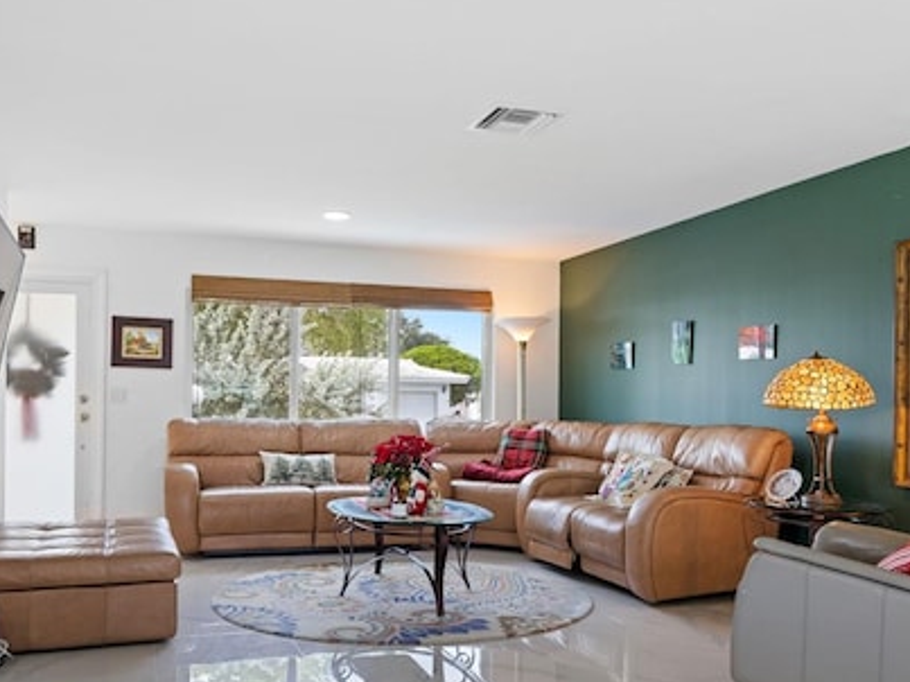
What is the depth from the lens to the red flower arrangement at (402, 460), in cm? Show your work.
Edge pixels: (372, 452), (433, 452)
Actual span parallel to the image plane: about 31.1 cm
Apparent span = 433 - 372 = 61 px
Focal length: about 850 px
Distance from the camera = focal length * actual span / apparent span = 850 * 31.1 / 61 = 433.4 cm
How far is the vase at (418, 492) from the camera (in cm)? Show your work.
Edge pixels: (422, 470), (414, 516)
Actual span parallel to the image plane: about 23.5 cm
Apparent span = sqrt((422 - 414)^2 + (516 - 470)^2) = 47 px
Distance from the camera = focal length * actual span / apparent span = 850 * 23.5 / 47 = 425.0 cm
